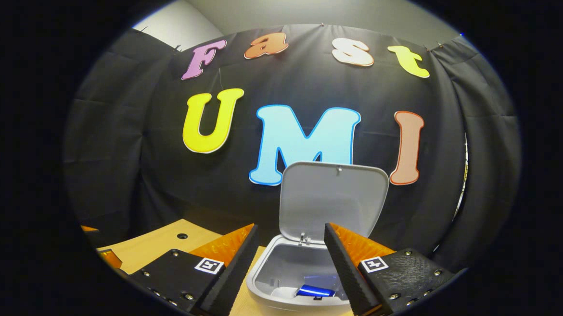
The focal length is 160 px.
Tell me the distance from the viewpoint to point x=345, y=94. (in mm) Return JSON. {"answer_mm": 446}
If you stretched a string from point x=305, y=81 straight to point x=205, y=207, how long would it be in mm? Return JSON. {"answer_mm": 702}
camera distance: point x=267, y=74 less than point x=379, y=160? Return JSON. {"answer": false}
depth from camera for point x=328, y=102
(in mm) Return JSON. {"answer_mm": 456}
